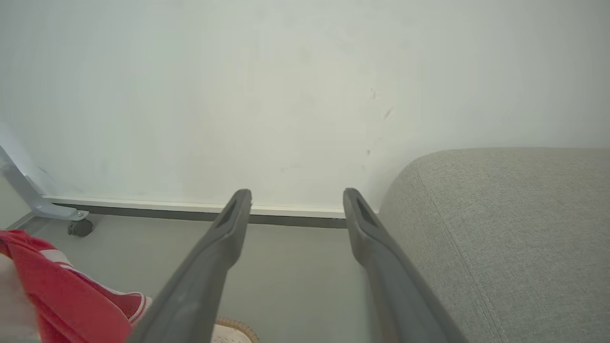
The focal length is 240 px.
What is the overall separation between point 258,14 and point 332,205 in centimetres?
45.3

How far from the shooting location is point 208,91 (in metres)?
0.506

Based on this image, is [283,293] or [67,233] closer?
[283,293]

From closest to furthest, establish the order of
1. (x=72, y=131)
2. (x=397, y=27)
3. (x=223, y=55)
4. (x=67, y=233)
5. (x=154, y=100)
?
(x=397, y=27) < (x=223, y=55) < (x=154, y=100) < (x=72, y=131) < (x=67, y=233)

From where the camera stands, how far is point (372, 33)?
1.317 ft

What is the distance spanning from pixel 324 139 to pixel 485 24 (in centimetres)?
34.0

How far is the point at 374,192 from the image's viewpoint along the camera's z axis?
591mm

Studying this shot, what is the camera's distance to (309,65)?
44.7 centimetres

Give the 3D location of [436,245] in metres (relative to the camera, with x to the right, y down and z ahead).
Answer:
(0.147, 0.063, 0.261)

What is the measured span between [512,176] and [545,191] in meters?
0.038

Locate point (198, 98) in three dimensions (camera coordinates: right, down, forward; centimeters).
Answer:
(-24.2, -20.5, 51.7)

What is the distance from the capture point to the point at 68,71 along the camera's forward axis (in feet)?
1.705

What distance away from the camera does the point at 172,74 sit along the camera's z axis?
495mm

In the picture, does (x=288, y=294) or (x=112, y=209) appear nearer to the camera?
(x=288, y=294)

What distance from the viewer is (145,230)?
29.42 inches

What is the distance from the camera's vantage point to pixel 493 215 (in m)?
0.241

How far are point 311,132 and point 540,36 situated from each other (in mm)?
426

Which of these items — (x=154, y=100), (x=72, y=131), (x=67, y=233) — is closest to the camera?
(x=154, y=100)

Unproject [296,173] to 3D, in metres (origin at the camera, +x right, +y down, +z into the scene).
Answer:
(-0.024, -0.042, 0.596)

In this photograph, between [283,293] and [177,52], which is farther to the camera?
[283,293]

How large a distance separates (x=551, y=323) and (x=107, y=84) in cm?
81.9

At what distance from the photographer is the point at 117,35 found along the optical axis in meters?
0.462

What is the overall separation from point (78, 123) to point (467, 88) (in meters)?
0.930
